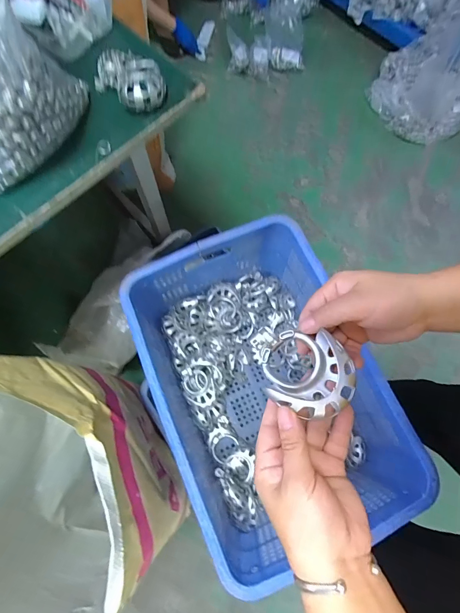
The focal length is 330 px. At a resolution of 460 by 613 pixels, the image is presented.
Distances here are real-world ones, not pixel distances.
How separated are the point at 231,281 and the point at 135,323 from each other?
11.42 inches

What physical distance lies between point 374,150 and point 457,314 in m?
1.209

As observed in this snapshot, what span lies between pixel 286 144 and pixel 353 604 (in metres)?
1.418

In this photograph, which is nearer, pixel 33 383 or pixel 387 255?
pixel 33 383

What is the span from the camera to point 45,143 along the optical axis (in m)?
0.441

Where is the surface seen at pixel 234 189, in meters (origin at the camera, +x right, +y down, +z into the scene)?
(0.021, -0.508, 1.427)

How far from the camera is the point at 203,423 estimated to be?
2.261 feet

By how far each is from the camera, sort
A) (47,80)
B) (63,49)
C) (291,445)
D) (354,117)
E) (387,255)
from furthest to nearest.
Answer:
1. (354,117)
2. (387,255)
3. (63,49)
4. (47,80)
5. (291,445)

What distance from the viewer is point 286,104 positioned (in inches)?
53.83

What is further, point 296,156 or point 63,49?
point 296,156

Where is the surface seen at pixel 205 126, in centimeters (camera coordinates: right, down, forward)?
(-9.8, -71.0, 130.3)

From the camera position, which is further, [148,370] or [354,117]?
[354,117]

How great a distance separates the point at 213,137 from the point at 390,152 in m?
0.682

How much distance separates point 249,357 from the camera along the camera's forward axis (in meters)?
0.800

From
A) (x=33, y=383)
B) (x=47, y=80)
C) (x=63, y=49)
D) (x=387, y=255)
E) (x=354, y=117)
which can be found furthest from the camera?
(x=354, y=117)

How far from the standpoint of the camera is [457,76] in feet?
3.416

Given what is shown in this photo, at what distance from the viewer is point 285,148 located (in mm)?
1334

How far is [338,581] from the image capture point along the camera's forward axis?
0.670 feet

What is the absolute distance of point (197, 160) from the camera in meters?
1.348

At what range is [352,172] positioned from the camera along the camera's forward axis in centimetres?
124.7

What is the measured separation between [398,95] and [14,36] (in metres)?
1.291

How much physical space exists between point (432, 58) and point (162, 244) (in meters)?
1.085

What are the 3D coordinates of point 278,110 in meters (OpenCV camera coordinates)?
(0.202, -0.812, 1.368)
